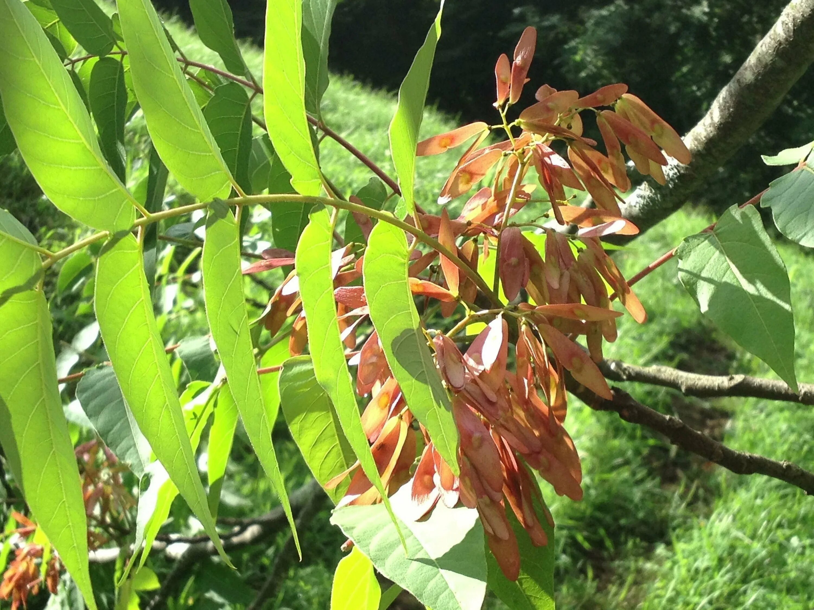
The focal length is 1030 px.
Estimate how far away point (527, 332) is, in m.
0.455
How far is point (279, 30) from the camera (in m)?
0.375
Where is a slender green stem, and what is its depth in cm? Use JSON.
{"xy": [293, 198], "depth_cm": 41.2}
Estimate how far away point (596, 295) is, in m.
0.491
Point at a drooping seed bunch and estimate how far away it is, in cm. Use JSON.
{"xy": [519, 325], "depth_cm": 46.0}
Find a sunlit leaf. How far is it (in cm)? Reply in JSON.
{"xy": [237, 340], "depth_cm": 38.7}
